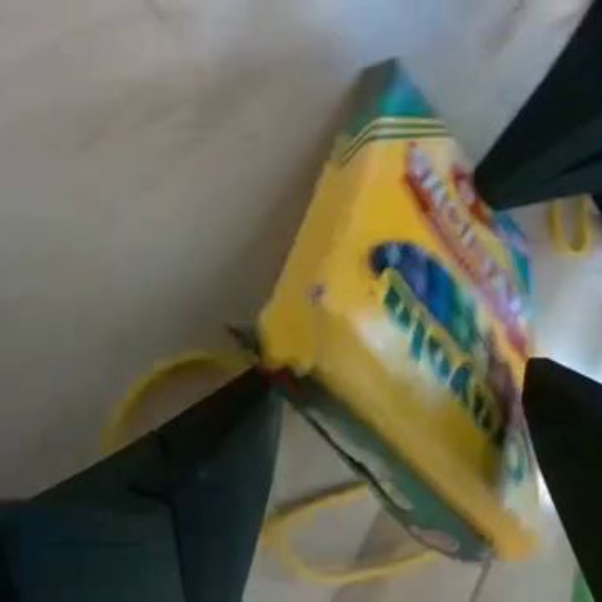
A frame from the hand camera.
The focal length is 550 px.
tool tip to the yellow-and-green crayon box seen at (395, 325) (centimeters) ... 2.0
